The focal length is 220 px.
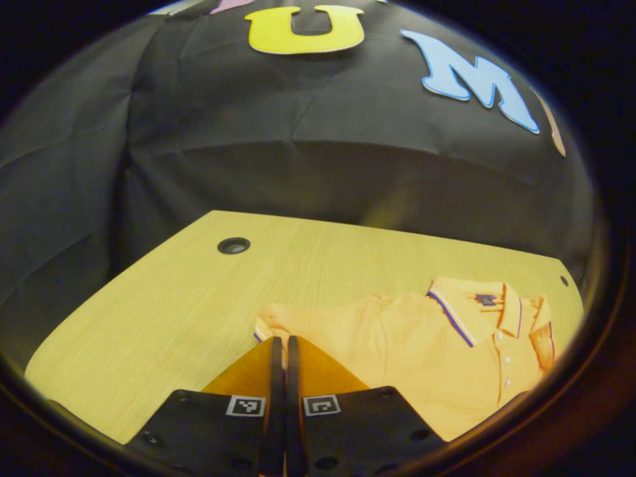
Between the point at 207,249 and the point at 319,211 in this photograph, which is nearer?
the point at 207,249

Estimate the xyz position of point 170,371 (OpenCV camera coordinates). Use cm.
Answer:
(-11.8, 13.0, 11.1)

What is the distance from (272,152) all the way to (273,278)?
335mm

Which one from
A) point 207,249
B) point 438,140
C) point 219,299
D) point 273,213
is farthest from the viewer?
point 273,213

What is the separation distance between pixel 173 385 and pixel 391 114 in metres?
0.575

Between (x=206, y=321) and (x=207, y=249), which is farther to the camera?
(x=207, y=249)

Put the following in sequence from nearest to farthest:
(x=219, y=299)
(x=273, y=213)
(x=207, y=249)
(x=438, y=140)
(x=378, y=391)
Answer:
(x=378, y=391) < (x=219, y=299) < (x=207, y=249) < (x=438, y=140) < (x=273, y=213)

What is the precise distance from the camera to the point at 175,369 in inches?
4.54

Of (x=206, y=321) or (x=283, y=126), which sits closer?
(x=206, y=321)

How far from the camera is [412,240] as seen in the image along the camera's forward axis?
388mm

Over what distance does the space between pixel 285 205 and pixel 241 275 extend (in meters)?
0.271

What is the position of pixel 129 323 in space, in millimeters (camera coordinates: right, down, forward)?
(-198, 106, 142)

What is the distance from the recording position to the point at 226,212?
1.549 feet

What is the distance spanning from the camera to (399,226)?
453 mm

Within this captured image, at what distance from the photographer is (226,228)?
1.272ft

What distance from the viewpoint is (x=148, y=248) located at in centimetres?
63.1

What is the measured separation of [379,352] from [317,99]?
0.511 meters

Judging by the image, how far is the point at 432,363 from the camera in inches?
5.83

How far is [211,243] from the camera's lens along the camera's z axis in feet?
1.069

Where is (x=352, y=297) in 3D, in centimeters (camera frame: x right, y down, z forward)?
(4.1, 7.7, 23.4)

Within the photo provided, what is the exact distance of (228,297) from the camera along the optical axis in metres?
0.215

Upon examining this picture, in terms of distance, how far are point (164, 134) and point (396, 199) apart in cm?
67.8

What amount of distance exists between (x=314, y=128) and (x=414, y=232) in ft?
1.105
